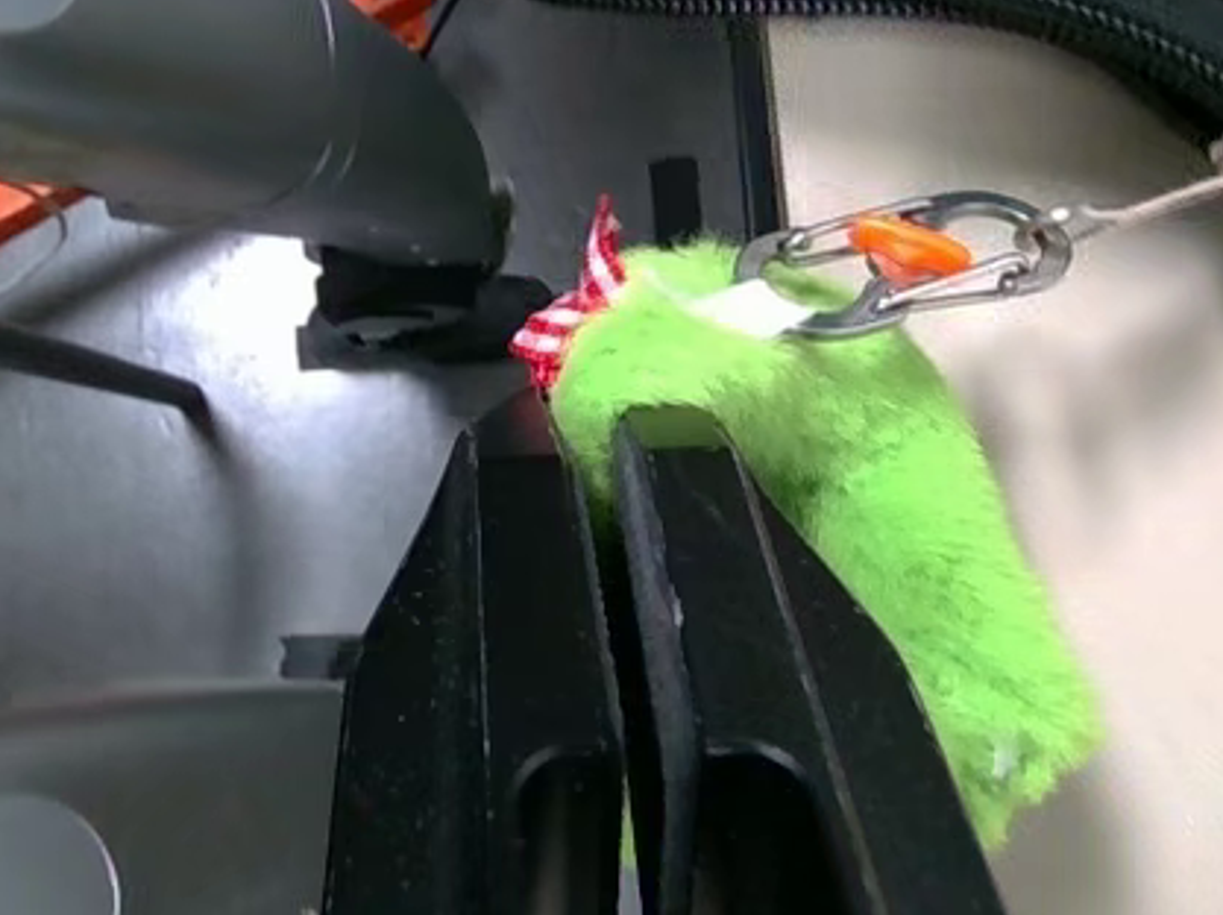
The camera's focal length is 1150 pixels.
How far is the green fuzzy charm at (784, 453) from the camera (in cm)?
10.6
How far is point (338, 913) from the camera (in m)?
0.056
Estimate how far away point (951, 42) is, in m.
0.147
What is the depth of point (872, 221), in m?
0.117
